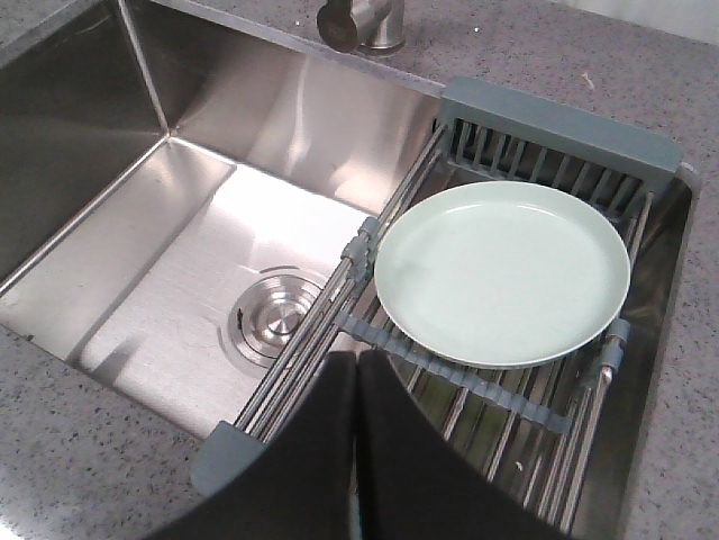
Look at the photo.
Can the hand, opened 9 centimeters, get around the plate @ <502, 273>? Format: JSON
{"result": false}

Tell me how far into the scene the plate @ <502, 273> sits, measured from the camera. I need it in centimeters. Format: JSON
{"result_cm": 43.4}

